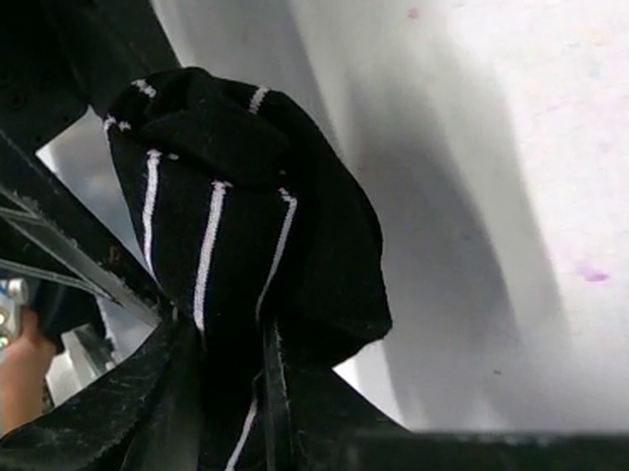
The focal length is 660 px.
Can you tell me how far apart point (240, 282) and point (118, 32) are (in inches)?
2.57

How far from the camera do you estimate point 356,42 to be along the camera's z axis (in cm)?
14.7

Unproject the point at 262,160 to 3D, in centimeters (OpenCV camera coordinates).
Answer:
(-0.9, -1.3, 11.0)

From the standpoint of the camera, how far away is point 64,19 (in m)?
0.16

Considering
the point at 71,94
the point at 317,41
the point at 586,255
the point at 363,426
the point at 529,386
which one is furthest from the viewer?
the point at 71,94

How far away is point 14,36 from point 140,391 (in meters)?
0.12

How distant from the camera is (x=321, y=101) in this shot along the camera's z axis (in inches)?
6.65

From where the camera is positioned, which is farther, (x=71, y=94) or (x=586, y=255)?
(x=71, y=94)

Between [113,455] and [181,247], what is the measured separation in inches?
2.07

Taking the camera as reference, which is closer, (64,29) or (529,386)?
(529,386)

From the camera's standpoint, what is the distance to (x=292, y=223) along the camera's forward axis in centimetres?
11.3

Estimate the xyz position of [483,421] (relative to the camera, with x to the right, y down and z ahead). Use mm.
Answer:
(37, 41, 150)

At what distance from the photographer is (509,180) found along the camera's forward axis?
0.12 m

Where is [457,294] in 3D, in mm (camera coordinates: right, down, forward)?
(30, 13, 144)

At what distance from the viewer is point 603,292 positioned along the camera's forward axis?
0.11 m

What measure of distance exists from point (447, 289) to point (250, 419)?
0.05 m

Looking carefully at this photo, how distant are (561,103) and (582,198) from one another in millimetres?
15

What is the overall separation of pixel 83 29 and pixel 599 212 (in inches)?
4.73

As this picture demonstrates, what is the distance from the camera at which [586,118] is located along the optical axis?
0.10m

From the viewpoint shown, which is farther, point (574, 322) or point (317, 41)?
point (317, 41)

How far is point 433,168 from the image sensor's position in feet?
0.45

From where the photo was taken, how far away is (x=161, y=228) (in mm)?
114

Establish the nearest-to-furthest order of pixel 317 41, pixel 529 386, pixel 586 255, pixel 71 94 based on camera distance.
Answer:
pixel 586 255, pixel 529 386, pixel 317 41, pixel 71 94
